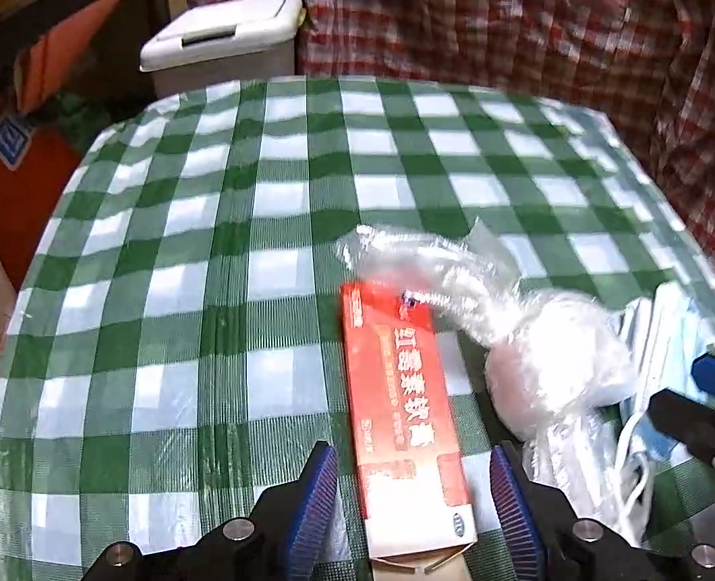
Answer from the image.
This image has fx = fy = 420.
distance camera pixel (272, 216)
0.227 m
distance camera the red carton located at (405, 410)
0.132 m
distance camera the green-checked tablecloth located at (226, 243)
0.215 m
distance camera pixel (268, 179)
0.249 m
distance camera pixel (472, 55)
0.570 m
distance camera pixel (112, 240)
0.220 m
